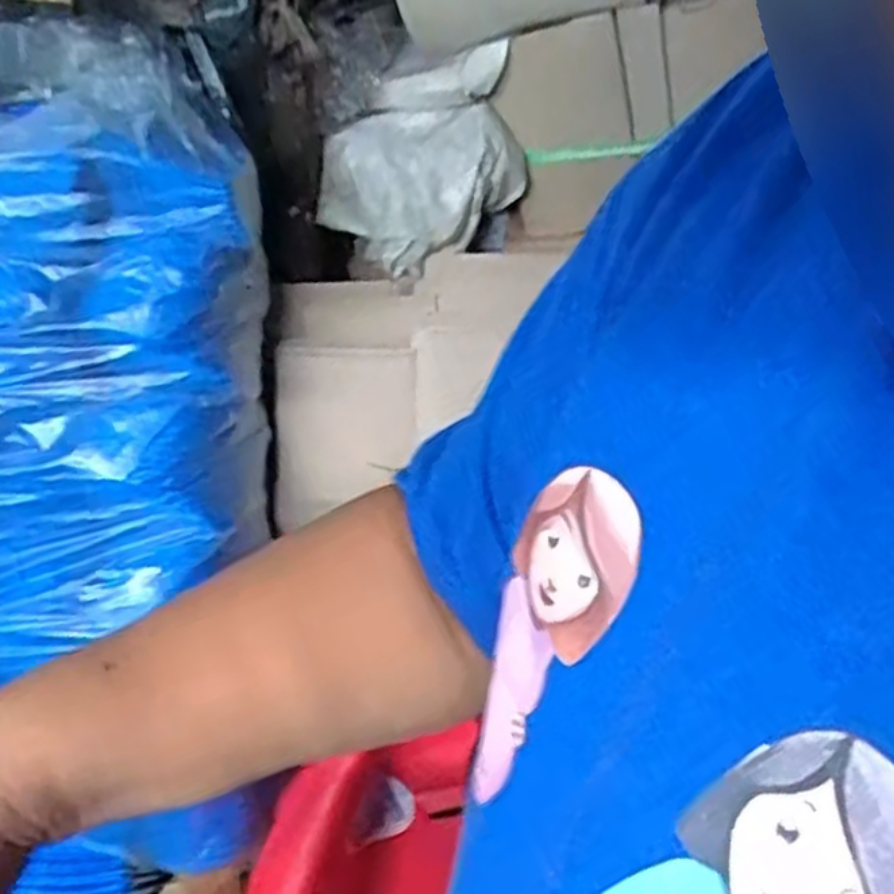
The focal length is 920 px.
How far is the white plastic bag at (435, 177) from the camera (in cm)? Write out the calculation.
Edges: (410, 43), (410, 284)
Real size ≈ 18.7 cm
Size in pixels = 284 - 43 = 241 px
Depth = focal length × real size / size in pixels = 920 × 18.7 / 241 = 71.4 cm
